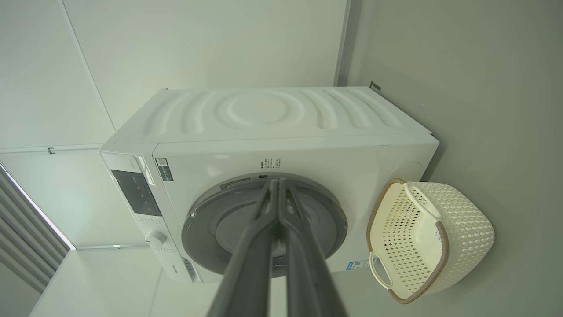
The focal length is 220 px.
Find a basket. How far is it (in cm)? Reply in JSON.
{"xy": [431, 234], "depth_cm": 57.4}
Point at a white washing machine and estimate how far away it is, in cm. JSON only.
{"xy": [194, 154], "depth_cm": 45.2}
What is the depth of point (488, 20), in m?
0.41
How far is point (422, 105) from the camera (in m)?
0.61
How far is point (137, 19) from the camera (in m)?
0.82
